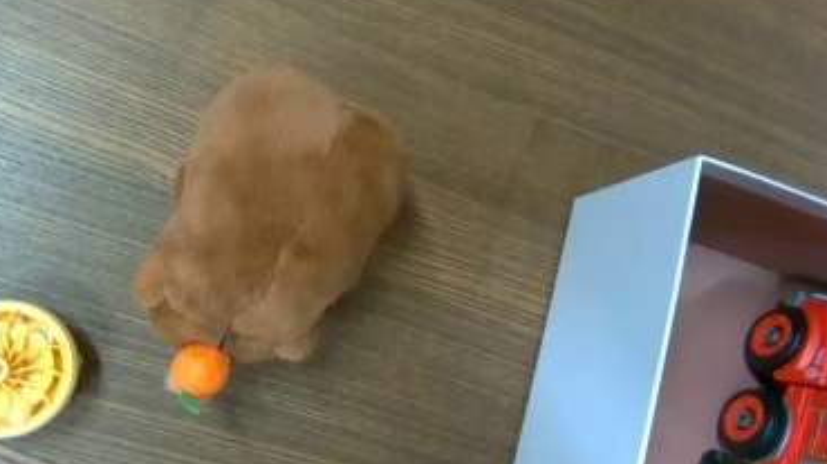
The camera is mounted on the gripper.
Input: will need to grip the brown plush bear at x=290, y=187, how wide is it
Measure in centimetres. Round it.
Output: 7cm
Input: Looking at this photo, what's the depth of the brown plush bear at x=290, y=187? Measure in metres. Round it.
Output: 0.24m
